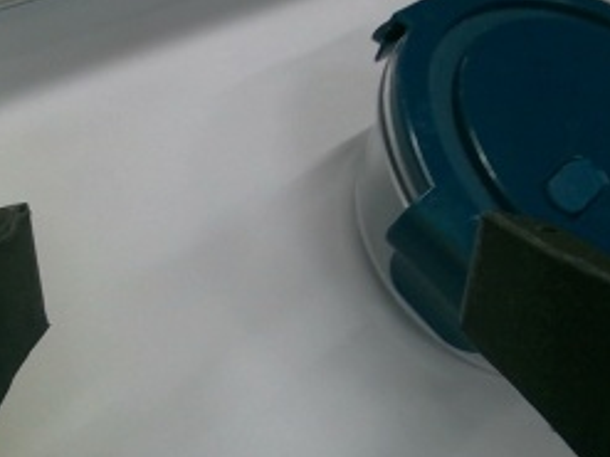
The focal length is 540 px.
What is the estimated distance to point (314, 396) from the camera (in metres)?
0.183

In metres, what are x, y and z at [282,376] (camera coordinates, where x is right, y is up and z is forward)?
(-0.008, -0.051, 0.182)

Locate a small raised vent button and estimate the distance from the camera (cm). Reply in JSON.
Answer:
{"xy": [579, 181], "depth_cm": 16.8}

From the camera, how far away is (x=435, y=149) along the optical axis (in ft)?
0.522

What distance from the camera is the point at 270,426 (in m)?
0.173

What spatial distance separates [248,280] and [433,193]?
0.075 metres

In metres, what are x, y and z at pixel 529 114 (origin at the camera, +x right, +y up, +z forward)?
(0.067, 0.034, 0.177)

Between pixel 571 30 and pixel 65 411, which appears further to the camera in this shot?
pixel 571 30

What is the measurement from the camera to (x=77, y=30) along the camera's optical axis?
0.733 feet

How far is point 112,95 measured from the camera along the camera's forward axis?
21.4 centimetres

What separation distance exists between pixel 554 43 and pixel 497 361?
0.141 m

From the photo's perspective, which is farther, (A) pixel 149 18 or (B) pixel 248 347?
(A) pixel 149 18

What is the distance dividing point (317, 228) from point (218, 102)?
7.0 centimetres

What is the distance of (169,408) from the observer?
0.535 ft

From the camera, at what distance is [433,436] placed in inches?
7.55

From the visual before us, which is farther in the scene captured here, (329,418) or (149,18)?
(149,18)

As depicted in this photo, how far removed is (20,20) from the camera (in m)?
0.215

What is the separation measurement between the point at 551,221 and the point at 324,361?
8.4cm
